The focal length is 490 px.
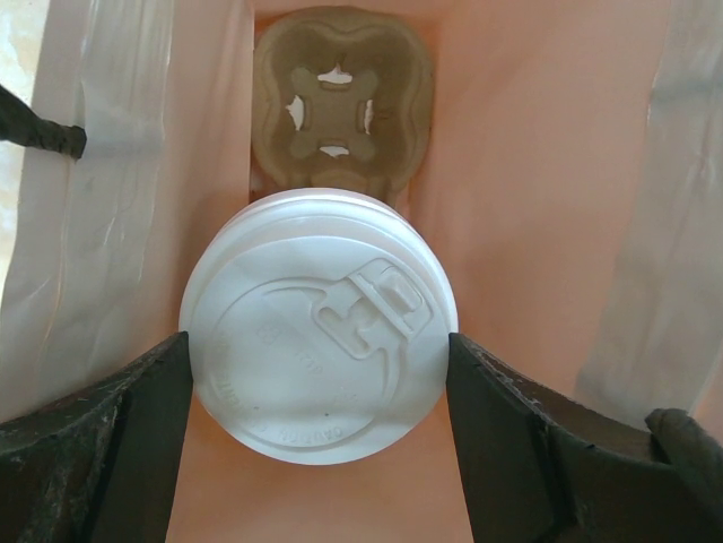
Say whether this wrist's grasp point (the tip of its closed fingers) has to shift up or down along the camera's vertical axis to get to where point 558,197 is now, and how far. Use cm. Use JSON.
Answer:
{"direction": "up", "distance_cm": 4.5}

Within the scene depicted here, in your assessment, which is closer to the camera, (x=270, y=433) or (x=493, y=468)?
(x=493, y=468)

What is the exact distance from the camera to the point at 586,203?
143 mm

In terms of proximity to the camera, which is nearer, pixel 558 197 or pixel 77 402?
pixel 77 402

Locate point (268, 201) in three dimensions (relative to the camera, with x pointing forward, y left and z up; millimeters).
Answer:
(138, 27, 20)

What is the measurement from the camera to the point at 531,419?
0.086 meters

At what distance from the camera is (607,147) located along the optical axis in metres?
0.137

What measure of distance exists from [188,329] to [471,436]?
0.082 metres

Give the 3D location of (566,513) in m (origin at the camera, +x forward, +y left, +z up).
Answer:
(0.073, -0.030, -0.036)

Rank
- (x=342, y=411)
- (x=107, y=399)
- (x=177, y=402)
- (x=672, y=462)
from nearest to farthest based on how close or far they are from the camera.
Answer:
1. (x=672, y=462)
2. (x=107, y=399)
3. (x=177, y=402)
4. (x=342, y=411)

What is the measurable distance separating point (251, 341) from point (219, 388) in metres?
0.018

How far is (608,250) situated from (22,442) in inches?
5.36

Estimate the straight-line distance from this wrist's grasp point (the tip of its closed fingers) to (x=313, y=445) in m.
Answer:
0.033

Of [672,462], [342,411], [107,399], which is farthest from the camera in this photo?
[342,411]

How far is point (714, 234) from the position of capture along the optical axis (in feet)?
0.334

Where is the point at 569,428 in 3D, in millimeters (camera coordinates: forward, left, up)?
(80, -33, -25)

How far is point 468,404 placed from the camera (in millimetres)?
122

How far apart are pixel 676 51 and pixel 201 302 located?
132mm

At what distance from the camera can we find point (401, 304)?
0.454ft

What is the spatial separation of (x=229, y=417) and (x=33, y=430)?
0.249 ft

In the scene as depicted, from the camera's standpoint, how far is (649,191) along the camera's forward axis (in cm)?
12.1

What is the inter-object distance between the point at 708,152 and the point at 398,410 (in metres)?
0.101

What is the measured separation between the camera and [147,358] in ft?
0.370

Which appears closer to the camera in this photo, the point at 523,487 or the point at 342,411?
the point at 523,487

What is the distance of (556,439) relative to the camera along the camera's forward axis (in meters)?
0.077

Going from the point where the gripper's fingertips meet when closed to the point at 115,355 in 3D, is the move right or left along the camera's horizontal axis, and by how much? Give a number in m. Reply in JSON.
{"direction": "left", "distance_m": 0.052}

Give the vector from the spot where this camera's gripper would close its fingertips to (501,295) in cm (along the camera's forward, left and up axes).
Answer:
(3.0, -6.2, 1.3)
